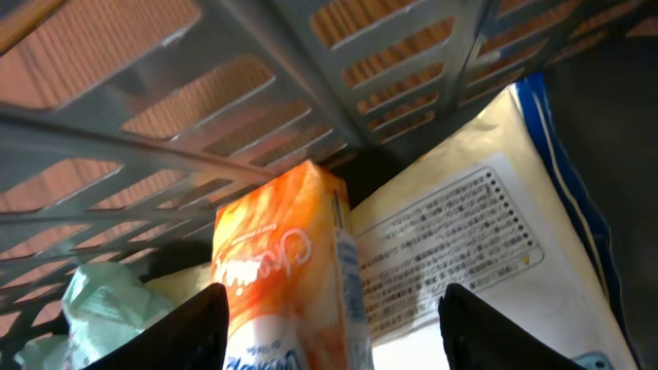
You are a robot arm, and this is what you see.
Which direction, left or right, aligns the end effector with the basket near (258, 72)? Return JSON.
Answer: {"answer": "left"}
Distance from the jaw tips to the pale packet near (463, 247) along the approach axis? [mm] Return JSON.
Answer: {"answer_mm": 20}
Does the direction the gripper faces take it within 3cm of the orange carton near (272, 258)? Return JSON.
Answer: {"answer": true}
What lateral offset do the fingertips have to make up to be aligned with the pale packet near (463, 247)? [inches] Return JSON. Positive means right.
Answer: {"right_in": 1.8}
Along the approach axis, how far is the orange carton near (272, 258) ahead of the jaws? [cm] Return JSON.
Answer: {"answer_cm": 1.5}
